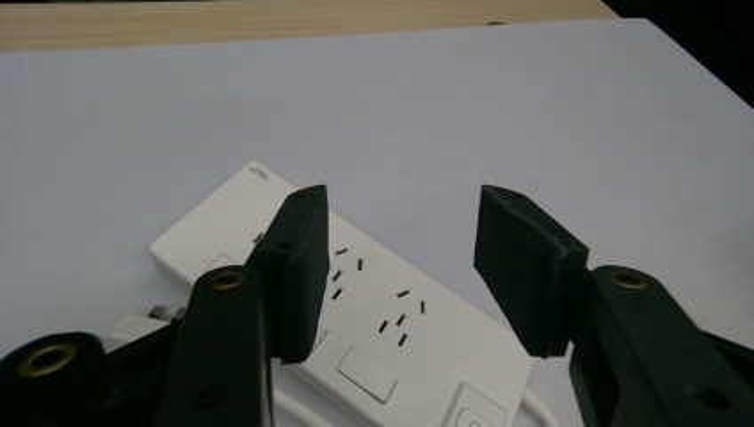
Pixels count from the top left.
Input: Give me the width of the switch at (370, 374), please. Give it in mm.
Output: 16 mm
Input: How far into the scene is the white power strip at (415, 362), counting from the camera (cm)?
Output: 21 cm
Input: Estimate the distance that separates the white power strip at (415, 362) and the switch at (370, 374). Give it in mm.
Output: 25 mm
